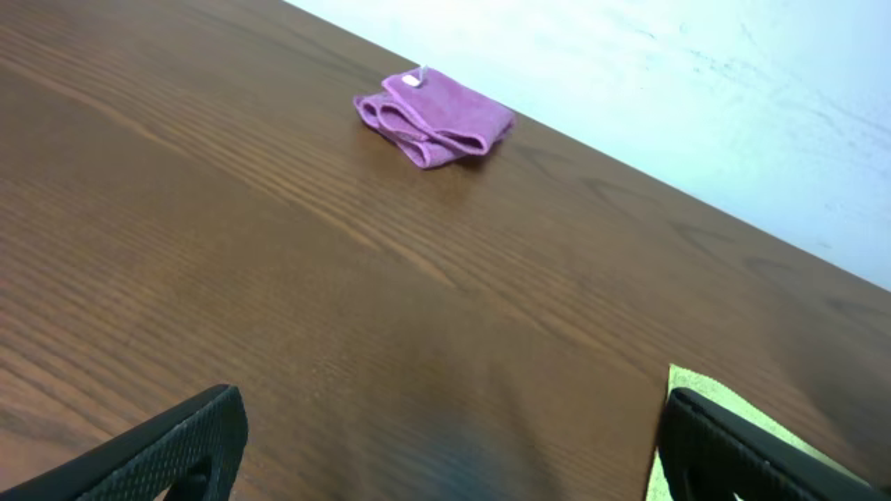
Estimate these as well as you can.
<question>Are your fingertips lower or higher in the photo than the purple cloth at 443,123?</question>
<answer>Lower.</answer>
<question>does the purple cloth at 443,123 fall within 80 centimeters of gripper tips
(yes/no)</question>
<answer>Yes.</answer>
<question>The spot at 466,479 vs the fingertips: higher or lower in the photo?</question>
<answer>Lower.</answer>
